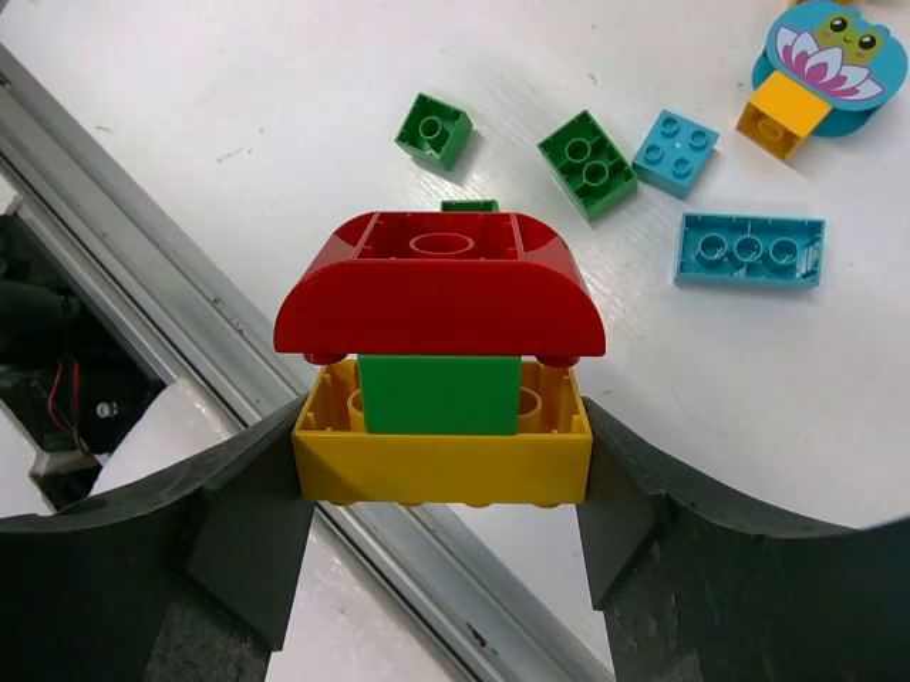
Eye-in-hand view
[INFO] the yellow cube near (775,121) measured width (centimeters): 3.2
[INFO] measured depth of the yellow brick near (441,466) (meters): 0.118
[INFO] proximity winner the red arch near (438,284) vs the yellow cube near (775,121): red arch
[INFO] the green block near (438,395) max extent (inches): 1.2
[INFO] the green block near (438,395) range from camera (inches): 4.3
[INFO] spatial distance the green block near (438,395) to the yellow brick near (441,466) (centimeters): 1.8
